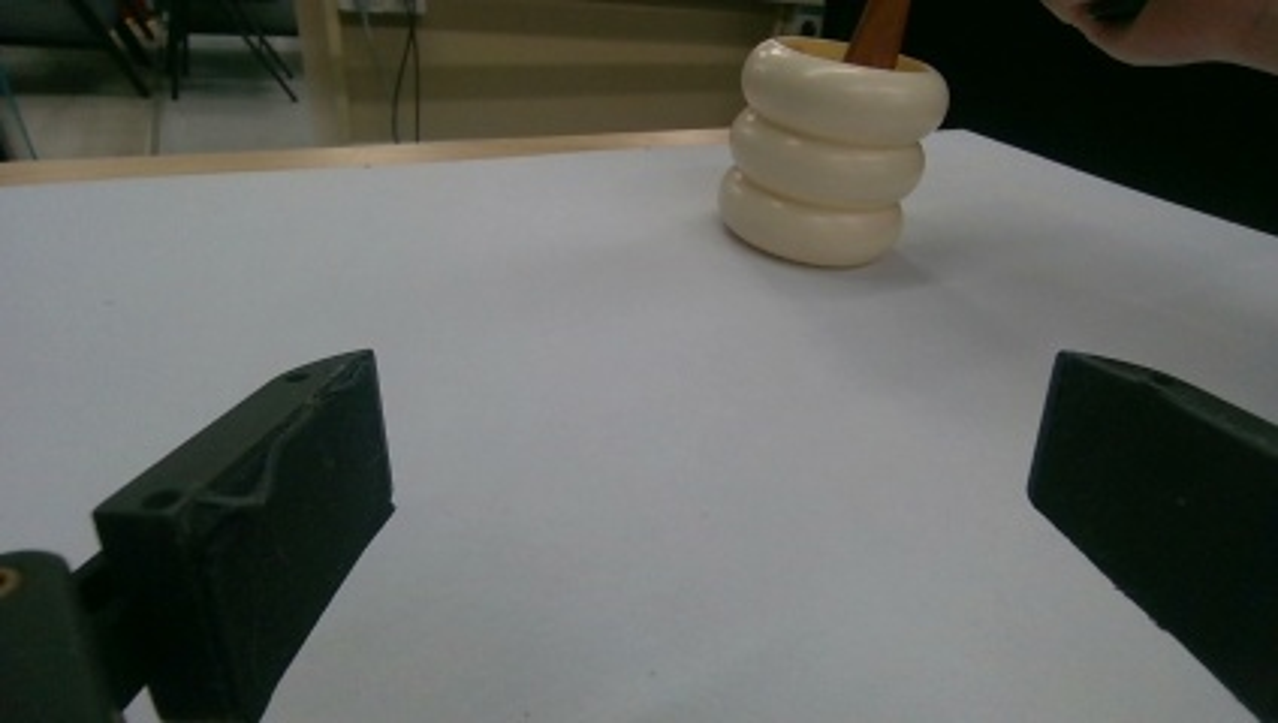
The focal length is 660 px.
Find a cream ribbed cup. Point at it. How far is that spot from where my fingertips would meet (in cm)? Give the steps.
Where the fingertips would meet: pixel (694, 405), depth: about 11.4 cm
Cream ribbed cup: pixel (836, 122), depth: about 30.4 cm
Forward = object depth - fingertip depth = 30.4 - 11.4 = 19.0 cm
Right of the fingertips: about 8.2 cm
Down from the fingertips: about -11.9 cm
Distance = sqrt(forward^2 + right^2 + down^2) = sqrt(19.0^2 + 8.2^2 + (-11.9)^2) = 23.9 cm
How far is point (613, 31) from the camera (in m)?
1.53
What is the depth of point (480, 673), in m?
0.15
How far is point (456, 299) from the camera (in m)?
0.28
